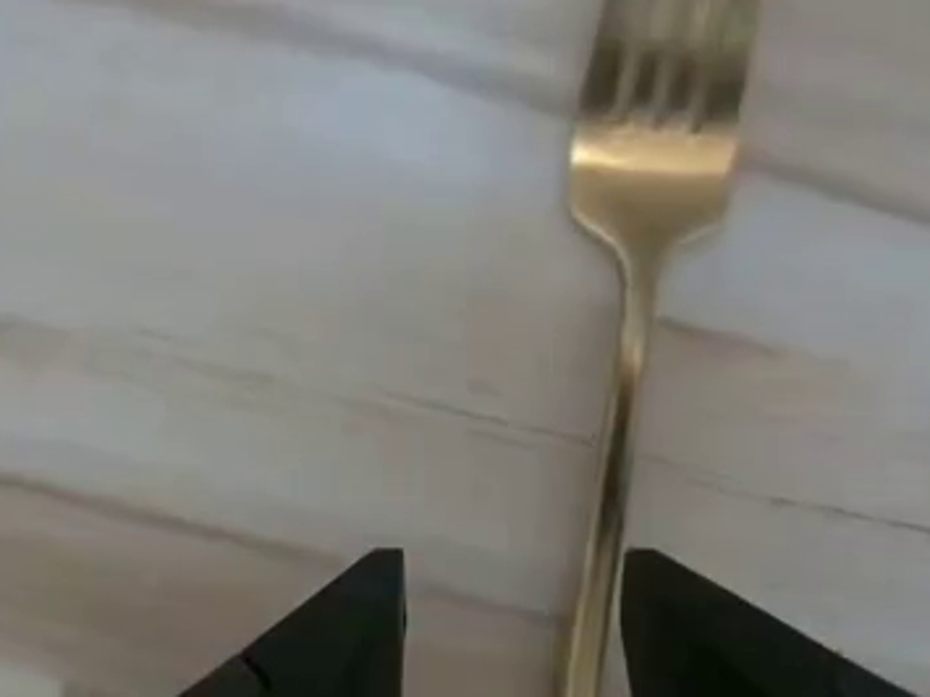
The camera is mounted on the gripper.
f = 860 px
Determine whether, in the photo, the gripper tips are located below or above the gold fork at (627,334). below
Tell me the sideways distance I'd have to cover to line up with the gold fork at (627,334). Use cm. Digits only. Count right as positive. 2
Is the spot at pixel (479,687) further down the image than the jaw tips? yes
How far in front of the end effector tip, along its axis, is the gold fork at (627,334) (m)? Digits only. 0.04
